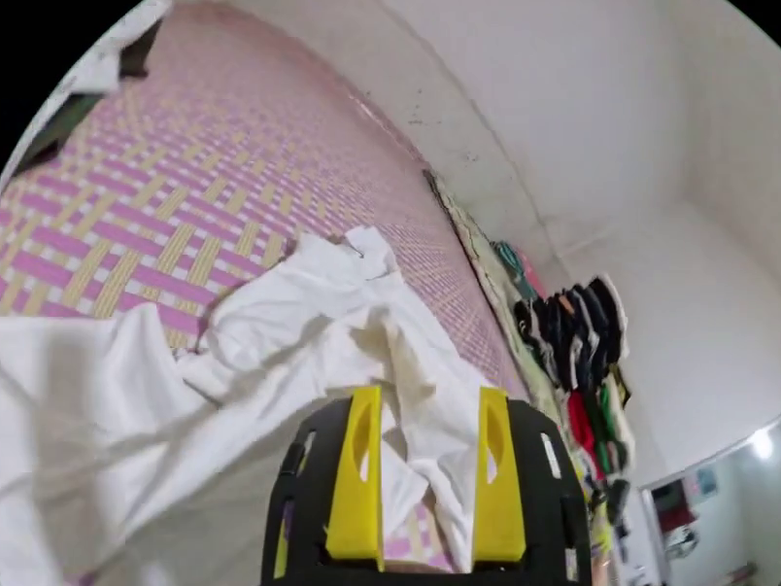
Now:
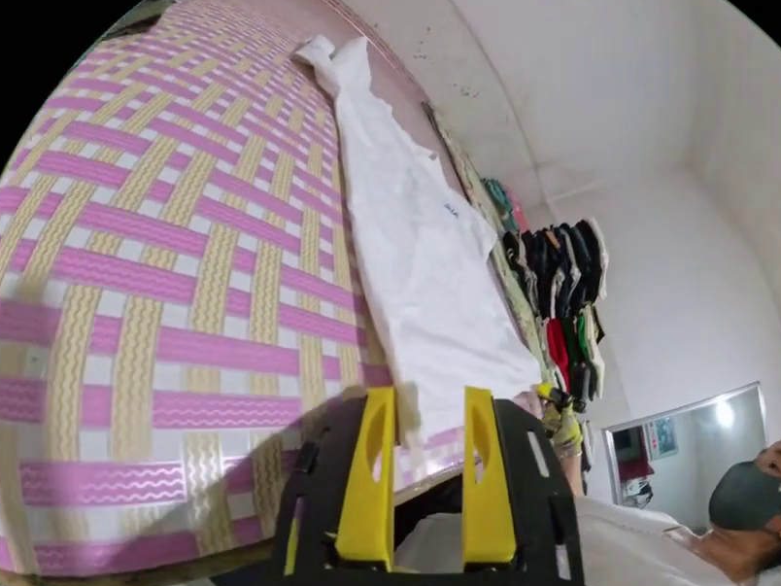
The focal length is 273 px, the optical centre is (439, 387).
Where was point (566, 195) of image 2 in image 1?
[577, 247]
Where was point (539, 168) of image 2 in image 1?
[546, 224]
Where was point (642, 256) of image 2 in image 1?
[660, 299]
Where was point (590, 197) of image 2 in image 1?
[601, 248]
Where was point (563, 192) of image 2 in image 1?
[574, 245]
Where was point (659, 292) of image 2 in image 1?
[682, 334]
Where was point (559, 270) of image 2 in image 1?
[575, 338]
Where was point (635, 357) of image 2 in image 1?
[667, 408]
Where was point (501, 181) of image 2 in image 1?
[510, 242]
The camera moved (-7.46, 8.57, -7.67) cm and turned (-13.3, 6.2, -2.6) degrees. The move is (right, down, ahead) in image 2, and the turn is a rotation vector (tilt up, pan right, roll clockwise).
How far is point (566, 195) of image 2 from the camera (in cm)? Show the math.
Same point in image 1: (577, 247)
Lens distortion: too large to triangulate
Estimated depth ≈ 244.3 cm
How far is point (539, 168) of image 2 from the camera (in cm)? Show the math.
Same point in image 1: (546, 224)
Lens distortion: too large to triangulate
Estimated depth ≈ 208.5 cm
